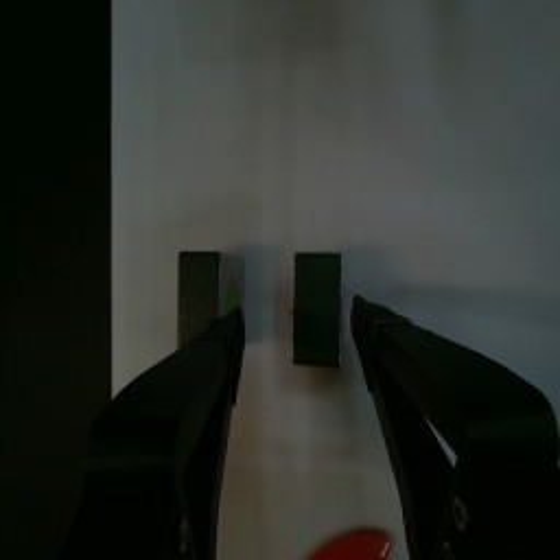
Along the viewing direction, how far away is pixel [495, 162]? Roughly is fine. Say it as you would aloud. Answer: one hundred sixty-four millimetres
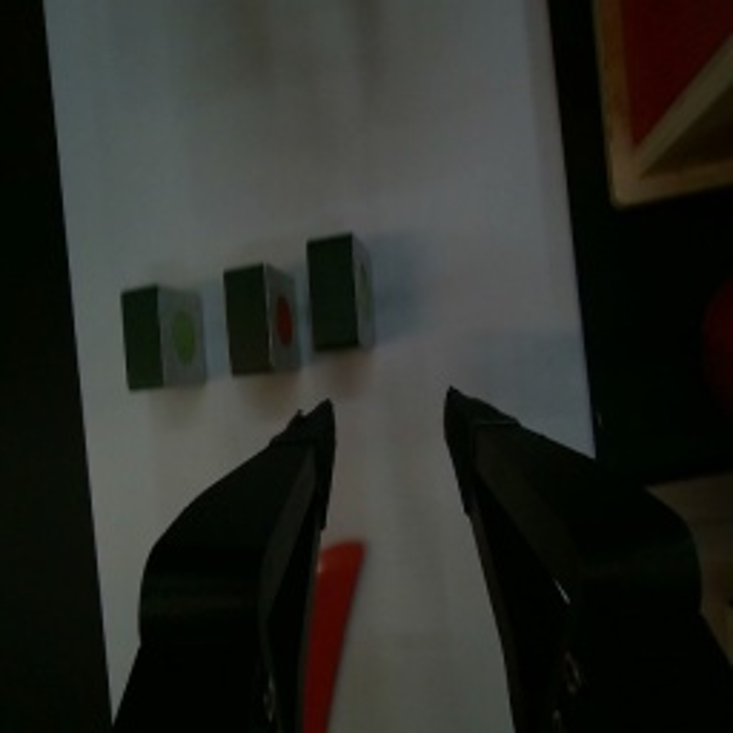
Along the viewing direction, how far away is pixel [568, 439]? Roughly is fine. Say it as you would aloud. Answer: two hundred seven millimetres
